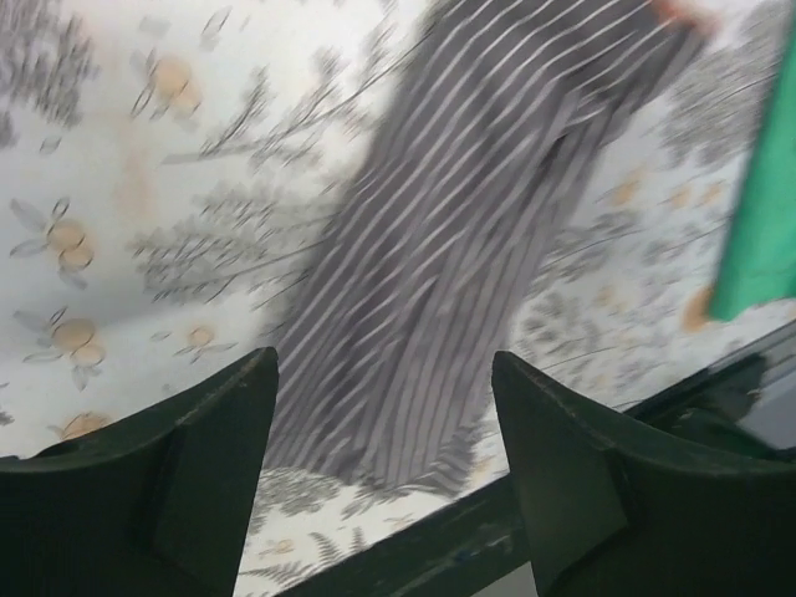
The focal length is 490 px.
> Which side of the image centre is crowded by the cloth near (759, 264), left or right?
Right
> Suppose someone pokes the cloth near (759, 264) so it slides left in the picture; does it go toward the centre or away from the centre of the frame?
Toward the centre
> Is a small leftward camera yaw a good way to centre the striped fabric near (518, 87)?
No
